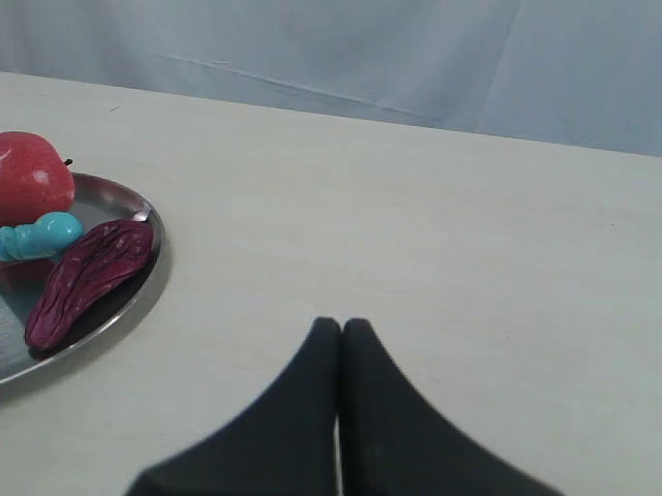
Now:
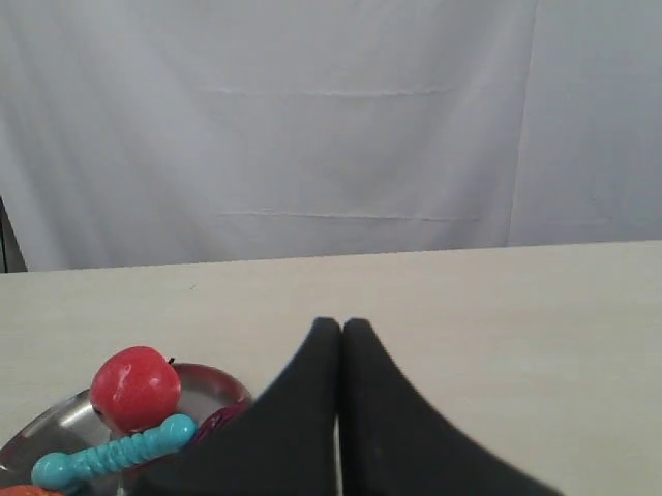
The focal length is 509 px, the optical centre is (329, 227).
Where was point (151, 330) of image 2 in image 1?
[53, 140]
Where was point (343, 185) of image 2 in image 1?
[308, 49]
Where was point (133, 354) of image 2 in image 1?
[16, 138]
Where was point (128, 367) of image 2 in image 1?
[8, 149]
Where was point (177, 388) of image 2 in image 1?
[70, 192]
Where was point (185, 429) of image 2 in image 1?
[69, 230]
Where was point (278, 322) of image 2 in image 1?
[208, 158]
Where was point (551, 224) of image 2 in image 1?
[515, 136]
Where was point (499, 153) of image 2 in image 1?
[482, 45]
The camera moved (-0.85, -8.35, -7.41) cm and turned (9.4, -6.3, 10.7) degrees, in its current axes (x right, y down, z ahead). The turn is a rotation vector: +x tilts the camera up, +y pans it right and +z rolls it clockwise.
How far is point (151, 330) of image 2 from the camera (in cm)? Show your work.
In image 1: (53, 140)
Lens distortion: small
Without the rotation = (53, 140) rotated by (-9.4, 6.3, -10.7) degrees = (120, 271)
Disparity in y = 271 − 330 = -59 px
Pixels from centre = 271 − 227 = 44 px
Depth = (focal length × move down − pixels from centre × move ahead) / disparity = (509 × (-8.35) − 44 × (-7.41)) / (-59) = (-4250.15 − (-326.04)) / (-59) = -3924.11 / (-59) = 66.5 cm
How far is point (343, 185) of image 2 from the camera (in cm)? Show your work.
In image 1: (308, 49)
Lens distortion: small
Without the rotation = (308, 49) rotated by (-9.4, 6.3, -10.7) degrees = (340, 140)
Disparity in y = 140 − 185 = -45 px
Pixels from centre = 140 − 227 = -87 px
Depth = (focal length × move down − pixels from centre × move ahead) / disparity = (509 × (-8.35) − (-87) × (-7.41)) / (-45) = (-4250.15 − 644.67) / (-45) = -4894.82 / (-45) = 108.8 cm
